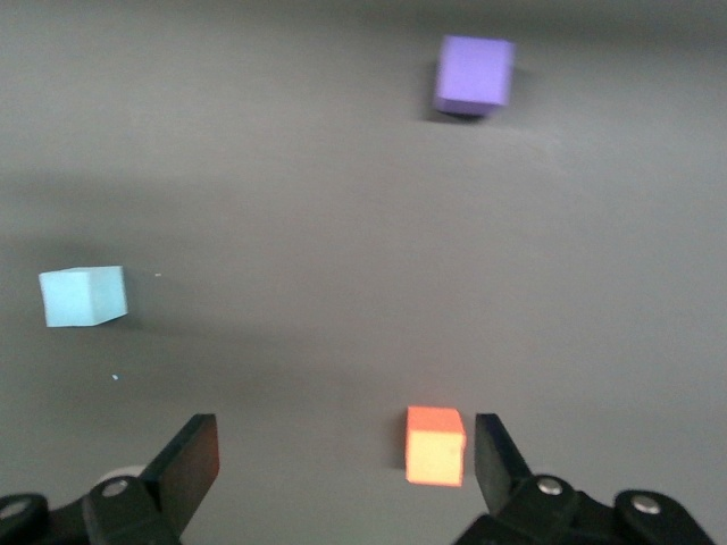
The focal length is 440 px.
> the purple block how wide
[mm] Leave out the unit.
72
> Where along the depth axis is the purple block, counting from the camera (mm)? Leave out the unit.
431
